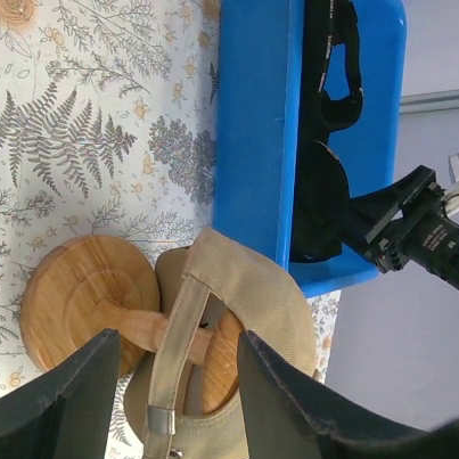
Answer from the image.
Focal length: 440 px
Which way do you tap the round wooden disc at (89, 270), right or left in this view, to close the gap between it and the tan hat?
right
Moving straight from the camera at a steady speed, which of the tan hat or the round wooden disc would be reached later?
the round wooden disc
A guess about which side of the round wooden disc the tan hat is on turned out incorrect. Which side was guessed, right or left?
left
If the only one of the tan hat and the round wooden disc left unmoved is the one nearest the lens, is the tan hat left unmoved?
yes
